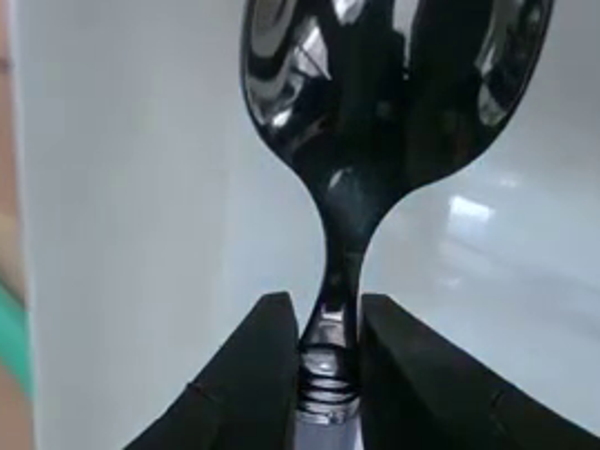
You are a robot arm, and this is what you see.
dist the surface at 502,395 to the surface at 126,266? In centimetres, please. Just the number.
15.4
When you look at this photo, can you tell me which of the two, the surface at 271,203 or the surface at 498,70, is positioned farther away from the camera that took it?
surface at 271,203
Report the depth value at the surface at 502,395. In centimetres, please. Just the number.
7.5
Check whether the distance from the camera to the surface at 126,266 is below 10 centimeters.
No
Can you estimate how far the surface at 47,317 is from the surface at 271,203? In centimetres, please. Just the number.
9.3
What is the distance between the camera and the surface at 572,435? In centimetres, please. Just the number.
6.8
Let me check the distance from the surface at 286,397 to the surface at 572,435. In centimetres, please. Just the number.
2.7
